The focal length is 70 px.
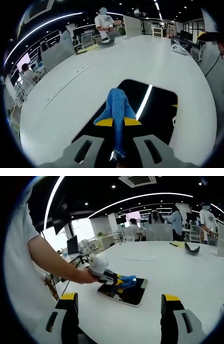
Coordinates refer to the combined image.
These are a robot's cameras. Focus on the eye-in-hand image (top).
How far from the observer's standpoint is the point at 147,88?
17.4 centimetres

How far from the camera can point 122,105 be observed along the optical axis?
118mm

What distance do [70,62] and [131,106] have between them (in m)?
0.571

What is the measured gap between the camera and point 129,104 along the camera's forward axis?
0.496 ft

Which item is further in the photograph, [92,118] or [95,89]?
[95,89]

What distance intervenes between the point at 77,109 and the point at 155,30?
143.1 cm

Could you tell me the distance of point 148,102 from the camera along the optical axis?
5.67 inches

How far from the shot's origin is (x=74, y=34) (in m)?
2.543

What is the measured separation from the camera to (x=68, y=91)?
22.5 cm

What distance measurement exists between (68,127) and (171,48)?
77.2cm

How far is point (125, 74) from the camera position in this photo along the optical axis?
0.241 metres

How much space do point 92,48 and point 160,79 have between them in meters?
0.752

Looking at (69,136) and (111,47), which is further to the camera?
(111,47)

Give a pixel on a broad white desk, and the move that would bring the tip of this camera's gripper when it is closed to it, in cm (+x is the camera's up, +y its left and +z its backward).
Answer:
[147, 63], offset (14.3, -12.9, -15.1)

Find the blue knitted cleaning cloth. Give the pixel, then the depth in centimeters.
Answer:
[117, 112], 10.8 centimeters

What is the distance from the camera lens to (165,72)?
0.703 ft

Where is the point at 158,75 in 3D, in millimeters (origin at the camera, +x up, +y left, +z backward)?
(34, -137, -211)

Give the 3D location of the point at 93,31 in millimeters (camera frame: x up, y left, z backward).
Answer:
(3939, 1693, -4191)

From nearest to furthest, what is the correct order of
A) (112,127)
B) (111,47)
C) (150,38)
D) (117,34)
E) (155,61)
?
(112,127) → (155,61) → (111,47) → (150,38) → (117,34)
